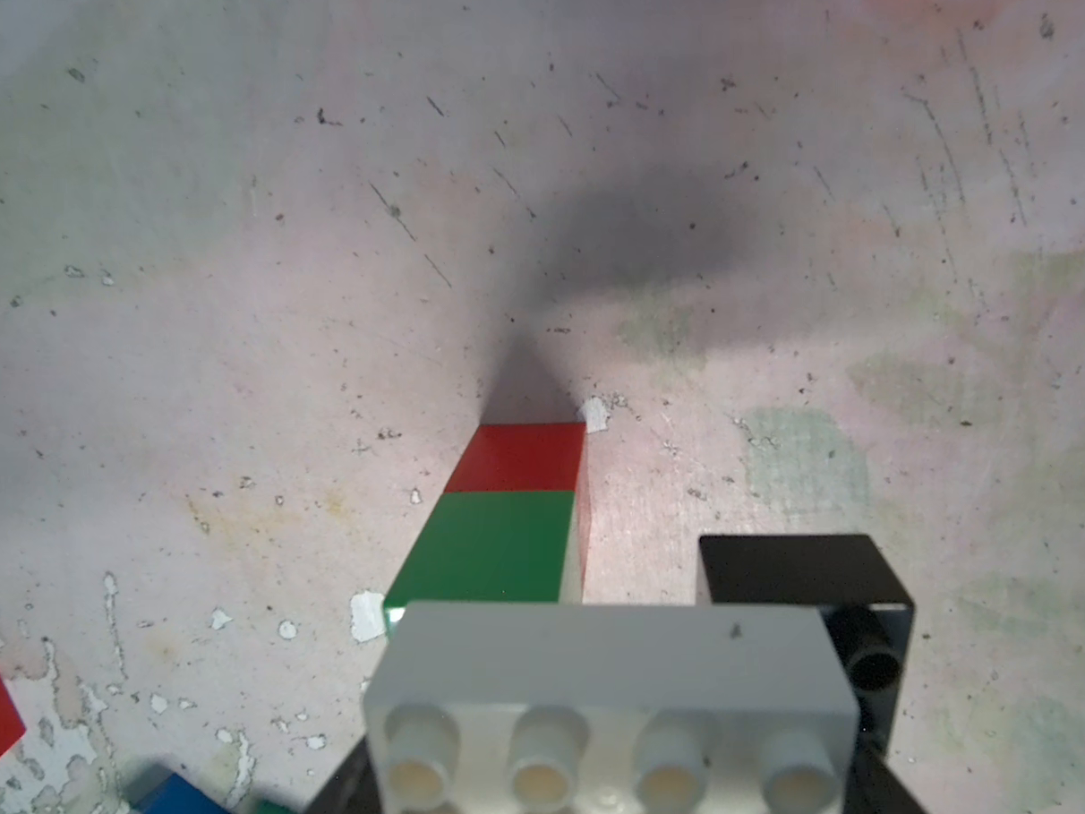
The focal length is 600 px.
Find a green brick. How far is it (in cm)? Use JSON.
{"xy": [499, 544], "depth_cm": 12.7}
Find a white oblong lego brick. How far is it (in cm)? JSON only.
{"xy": [798, 775], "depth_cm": 7.0}
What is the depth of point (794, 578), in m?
0.098
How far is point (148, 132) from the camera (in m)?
0.159
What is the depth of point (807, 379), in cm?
17.1
